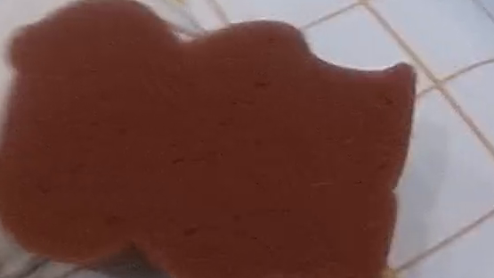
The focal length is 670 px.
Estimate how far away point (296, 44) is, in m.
0.18
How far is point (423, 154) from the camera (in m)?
0.22
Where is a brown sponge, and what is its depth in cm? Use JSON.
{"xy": [234, 158], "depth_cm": 17.8}
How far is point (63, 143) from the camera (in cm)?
18.3
